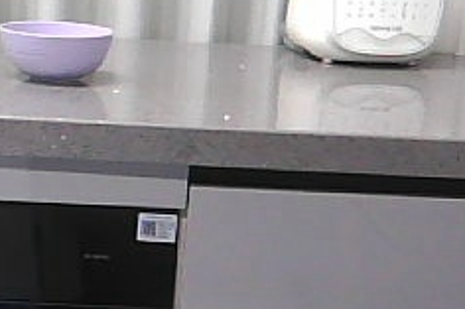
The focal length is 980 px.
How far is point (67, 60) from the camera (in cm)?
111.0
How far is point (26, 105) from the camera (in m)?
1.015
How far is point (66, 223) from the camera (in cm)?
101.0
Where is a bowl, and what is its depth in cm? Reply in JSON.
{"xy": [48, 50], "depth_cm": 110.0}
